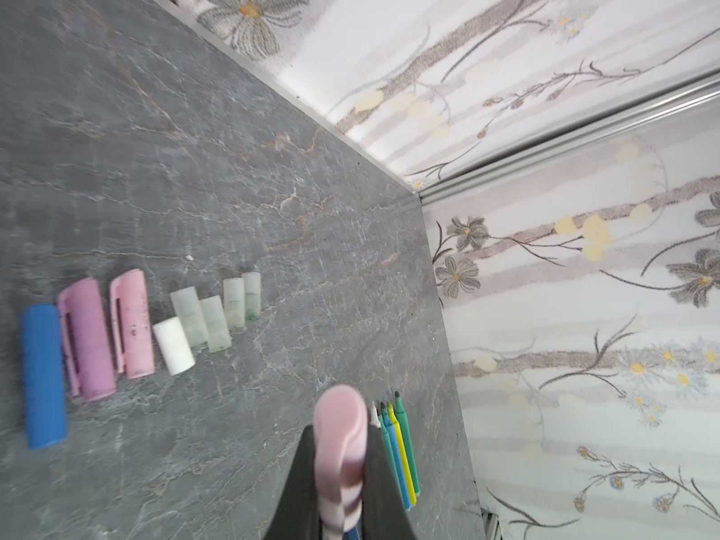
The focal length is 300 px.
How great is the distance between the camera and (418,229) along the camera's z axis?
2.240ft

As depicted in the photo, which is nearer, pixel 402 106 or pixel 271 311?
pixel 271 311

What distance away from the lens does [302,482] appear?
0.229 ft

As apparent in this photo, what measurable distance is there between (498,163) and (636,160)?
0.242 meters

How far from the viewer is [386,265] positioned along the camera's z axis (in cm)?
49.8

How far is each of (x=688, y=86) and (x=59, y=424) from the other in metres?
0.921

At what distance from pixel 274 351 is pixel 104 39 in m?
0.242

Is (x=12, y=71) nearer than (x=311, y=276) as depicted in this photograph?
Yes

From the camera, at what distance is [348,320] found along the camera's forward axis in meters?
0.371

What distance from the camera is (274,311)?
27.0 cm

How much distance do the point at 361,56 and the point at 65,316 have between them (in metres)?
0.392

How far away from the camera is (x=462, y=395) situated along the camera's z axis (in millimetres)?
761

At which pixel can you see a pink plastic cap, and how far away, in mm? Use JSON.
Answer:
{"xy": [340, 410], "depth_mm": 70}

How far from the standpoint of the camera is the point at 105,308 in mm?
162

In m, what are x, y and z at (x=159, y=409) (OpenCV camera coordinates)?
(-0.121, 0.079, 0.175)

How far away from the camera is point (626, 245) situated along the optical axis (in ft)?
2.045

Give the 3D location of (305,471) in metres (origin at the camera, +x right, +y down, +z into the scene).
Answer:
(-0.013, 0.045, 0.072)

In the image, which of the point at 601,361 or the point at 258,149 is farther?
the point at 601,361
